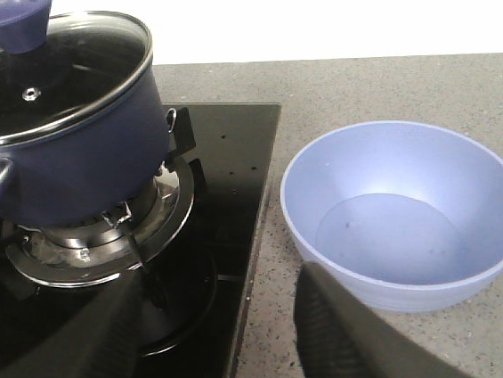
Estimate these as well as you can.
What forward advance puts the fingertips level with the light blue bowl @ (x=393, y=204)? 0.221 m
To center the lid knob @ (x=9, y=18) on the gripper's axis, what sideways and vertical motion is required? left 0.129 m and up 0.068 m
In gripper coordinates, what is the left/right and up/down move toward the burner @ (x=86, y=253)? left 0.109 m and down 0.115 m
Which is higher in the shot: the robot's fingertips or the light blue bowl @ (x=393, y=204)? the light blue bowl @ (x=393, y=204)
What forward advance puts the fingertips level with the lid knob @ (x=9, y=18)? 0.192 m
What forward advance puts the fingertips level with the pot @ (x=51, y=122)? 0.158 m
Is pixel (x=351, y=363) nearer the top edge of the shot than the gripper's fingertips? no
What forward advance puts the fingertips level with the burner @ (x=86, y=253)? 0.220 m
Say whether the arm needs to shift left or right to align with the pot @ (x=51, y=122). left
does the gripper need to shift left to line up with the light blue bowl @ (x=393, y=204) no
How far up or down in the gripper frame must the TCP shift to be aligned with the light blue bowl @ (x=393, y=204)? down 0.073 m
